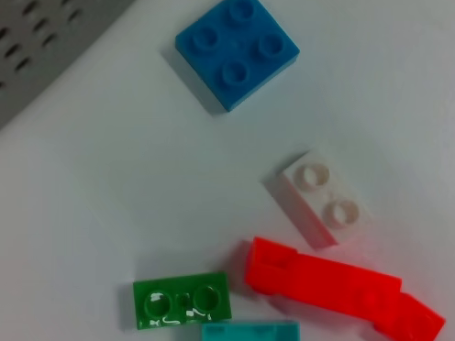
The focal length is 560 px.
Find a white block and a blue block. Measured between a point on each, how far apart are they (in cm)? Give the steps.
White block: at (329, 203), depth ≈ 18.6 cm
Blue block: at (236, 47), depth ≈ 19.1 cm
Gap in the image plane ≈ 6.1 cm
Depth gap = 19.1 − 18.6 = 0.5 cm
Total distance = √(gap in the image plane² + depth gap²) = √(6.1² + 0.5²) = 6.1 cm
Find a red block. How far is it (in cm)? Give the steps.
Position in the image: (343, 288)
Edge pixels: (248, 261), (397, 305)
Size in pixels = √((397 − 248)² + (305 − 261)²) = 155 px
Real size ≈ 4.8 cm
Depth = focal length × real size / size in pixels = 560 × 4.8 / 155 = 17.3 cm
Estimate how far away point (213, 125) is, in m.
0.198
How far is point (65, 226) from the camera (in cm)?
19.2
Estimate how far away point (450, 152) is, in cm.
20.0
